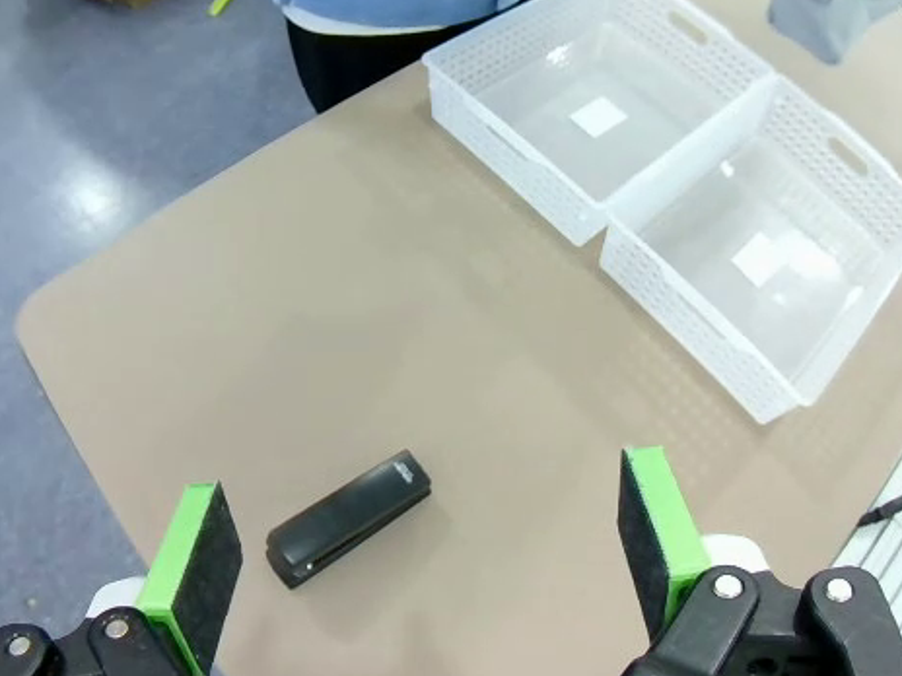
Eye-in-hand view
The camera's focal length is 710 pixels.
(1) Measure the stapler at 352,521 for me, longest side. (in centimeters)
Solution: I'd put the stapler at 352,521 at 11.5 centimeters.
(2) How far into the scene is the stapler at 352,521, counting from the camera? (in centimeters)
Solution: Maybe 43.3 centimeters.
